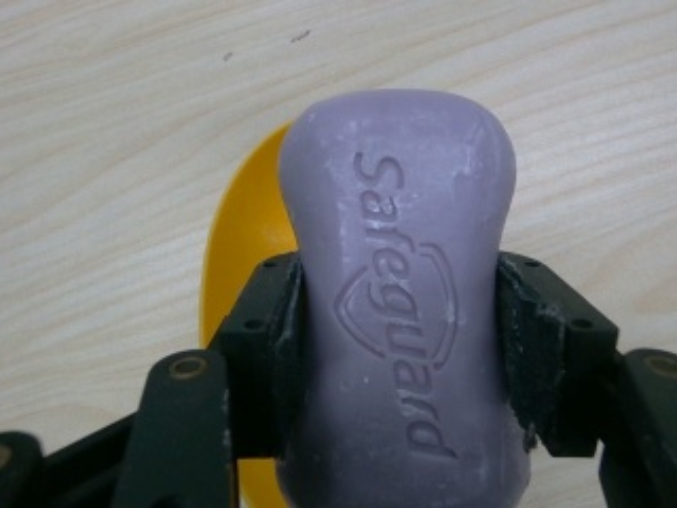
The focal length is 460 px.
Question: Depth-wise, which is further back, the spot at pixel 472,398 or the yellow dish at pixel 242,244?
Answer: Farther: the yellow dish at pixel 242,244

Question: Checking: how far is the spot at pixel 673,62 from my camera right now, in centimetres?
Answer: 18.6 centimetres or so.

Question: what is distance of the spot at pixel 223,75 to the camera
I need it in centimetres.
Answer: The depth is 20.4 centimetres.

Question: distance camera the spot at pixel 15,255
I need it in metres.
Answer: 0.199 metres or so.

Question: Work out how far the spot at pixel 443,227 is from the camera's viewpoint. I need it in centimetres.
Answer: The depth is 8.1 centimetres.

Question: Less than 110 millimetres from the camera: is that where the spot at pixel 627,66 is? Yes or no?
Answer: no

